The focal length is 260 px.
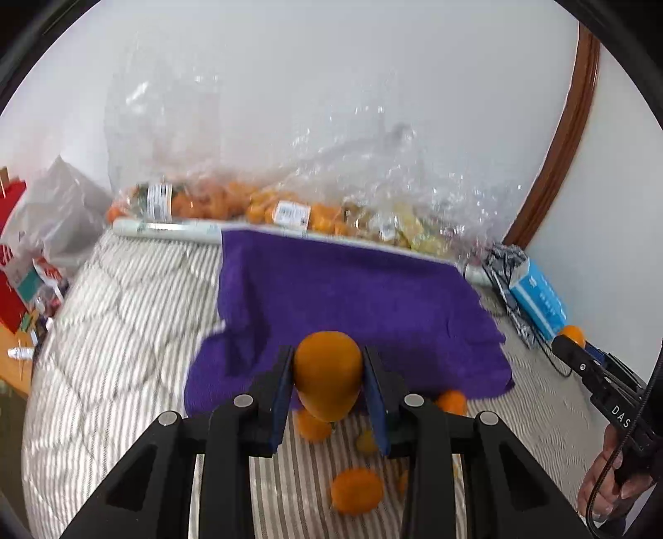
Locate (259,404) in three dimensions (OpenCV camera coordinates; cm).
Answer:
(-2.2, 3.8, 7.4)

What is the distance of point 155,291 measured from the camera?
25.3 centimetres

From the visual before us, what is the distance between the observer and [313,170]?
38.0cm

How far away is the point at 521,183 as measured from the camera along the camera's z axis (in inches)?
19.55

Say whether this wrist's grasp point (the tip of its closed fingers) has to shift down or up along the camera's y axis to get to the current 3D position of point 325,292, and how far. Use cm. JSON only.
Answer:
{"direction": "up", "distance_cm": 2.8}

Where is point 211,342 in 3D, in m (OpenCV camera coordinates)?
(-0.095, 0.045, 0.192)

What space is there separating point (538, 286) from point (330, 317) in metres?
0.39

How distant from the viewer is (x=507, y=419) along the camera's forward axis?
0.24 meters

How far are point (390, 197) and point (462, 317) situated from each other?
9.13 inches

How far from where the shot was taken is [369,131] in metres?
0.37

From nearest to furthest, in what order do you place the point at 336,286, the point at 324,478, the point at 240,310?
1. the point at 324,478
2. the point at 240,310
3. the point at 336,286

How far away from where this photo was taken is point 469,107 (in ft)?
1.17

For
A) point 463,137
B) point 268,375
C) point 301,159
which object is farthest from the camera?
point 463,137

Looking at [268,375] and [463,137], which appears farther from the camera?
[463,137]

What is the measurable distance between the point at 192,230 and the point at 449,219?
418mm

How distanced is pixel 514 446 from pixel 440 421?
0.03 meters

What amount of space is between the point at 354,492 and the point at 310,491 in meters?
0.04

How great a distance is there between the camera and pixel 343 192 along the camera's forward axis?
405 mm

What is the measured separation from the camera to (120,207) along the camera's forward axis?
0.879ft

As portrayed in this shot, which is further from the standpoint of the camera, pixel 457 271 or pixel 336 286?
pixel 457 271

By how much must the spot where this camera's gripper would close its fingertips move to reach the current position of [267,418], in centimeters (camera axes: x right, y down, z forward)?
(-1.8, 0.6, -6.1)

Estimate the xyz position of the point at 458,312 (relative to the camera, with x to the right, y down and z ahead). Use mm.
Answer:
(196, 38, 344)

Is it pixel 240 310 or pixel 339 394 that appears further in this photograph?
pixel 240 310

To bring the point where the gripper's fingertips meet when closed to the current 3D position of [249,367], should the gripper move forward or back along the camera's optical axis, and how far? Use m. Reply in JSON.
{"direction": "forward", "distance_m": 0.081}

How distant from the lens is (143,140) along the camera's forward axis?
204 millimetres

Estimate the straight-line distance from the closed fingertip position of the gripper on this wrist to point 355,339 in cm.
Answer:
15.0

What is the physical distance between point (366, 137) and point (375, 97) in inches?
3.21
